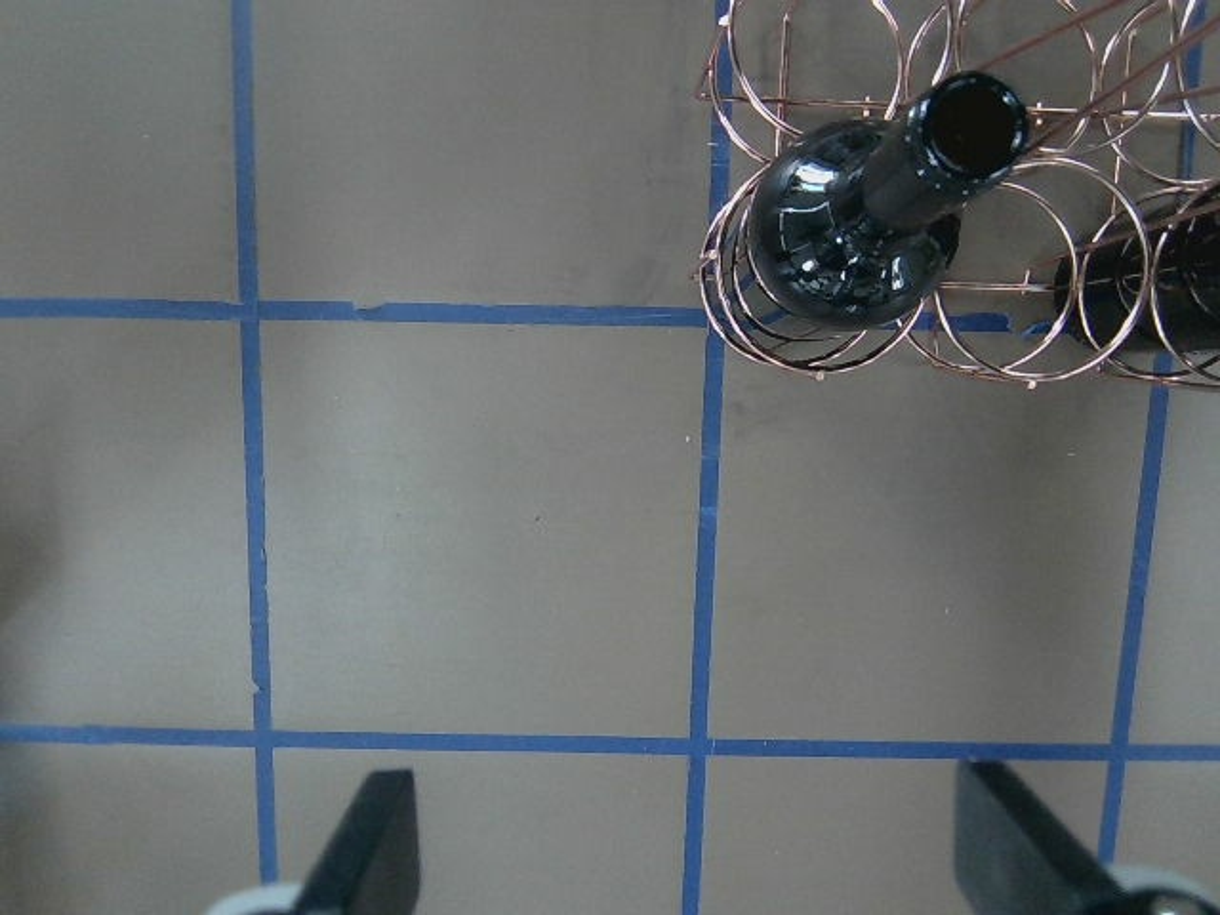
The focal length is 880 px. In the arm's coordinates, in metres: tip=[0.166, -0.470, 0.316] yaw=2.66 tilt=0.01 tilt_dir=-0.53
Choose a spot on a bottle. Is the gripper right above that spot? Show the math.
Bottle: pixel (853, 223)
Going straight down, the gripper lands at: (643, 511)
Offset right in the image: about 0.063 m
Offset up in the image: about 0.120 m
Image right, in the arm's axes = (cos(yaw), sin(yaw)) = (cos(2.66), sin(2.66)) = (-0.886, 0.463)
Image up, in the arm's axes = (-sin(yaw), cos(yaw)) = (-0.463, -0.886)
Move = offset right * image right + offset up * image up = 0.063 * (-0.886, 0.463) + 0.120 * (-0.463, -0.886) = (-0.111, -0.077) m
New position = tip + move = (0.166, -0.470) + (-0.111, -0.077) = (0.055, -0.547) m
Length of the move = sqrt((-0.111)^2 + (-0.077)^2) = 0.135 m
Lined up (within 0.02 m)? 0.135 >= 0.02, so no
